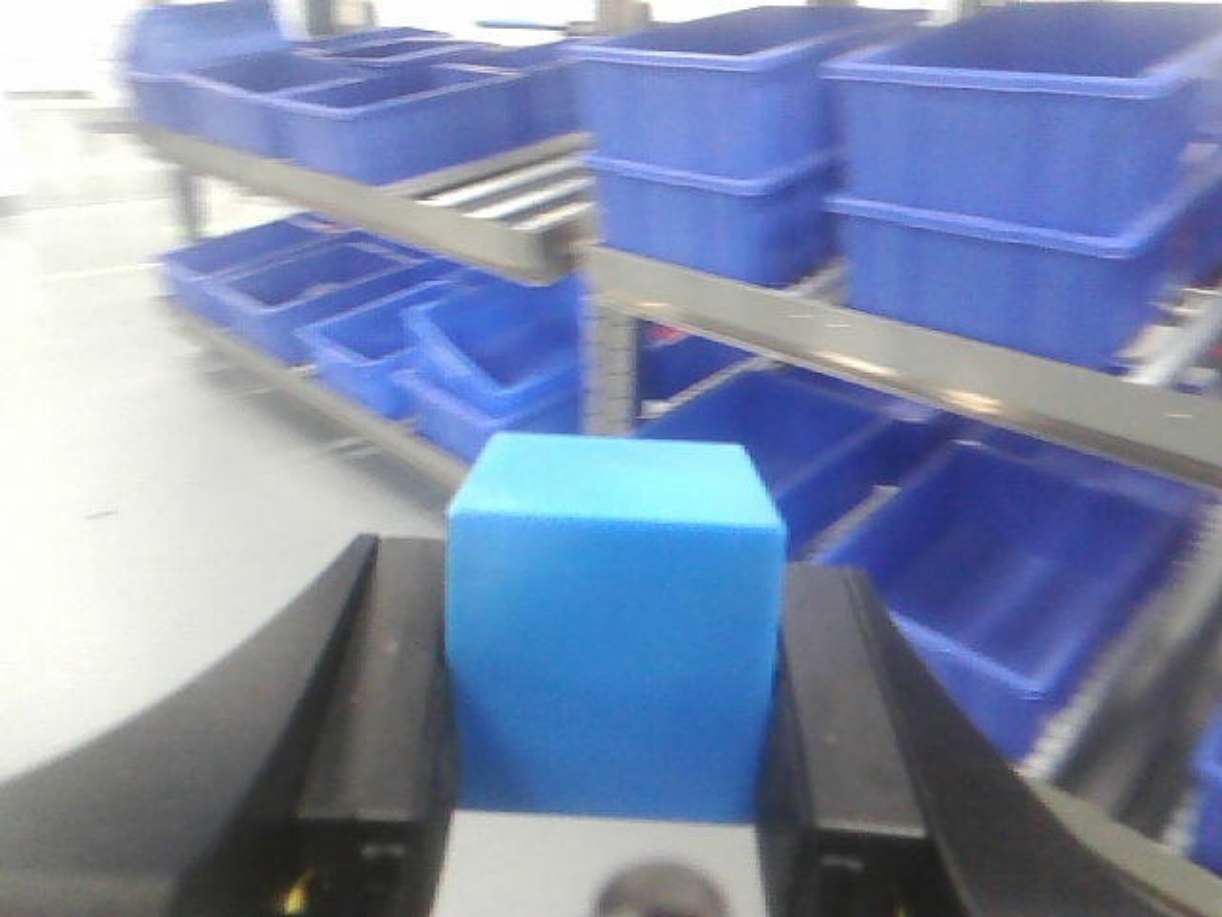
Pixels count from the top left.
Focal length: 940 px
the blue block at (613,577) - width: 3.3 centimeters
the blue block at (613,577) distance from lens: 9.4 centimeters
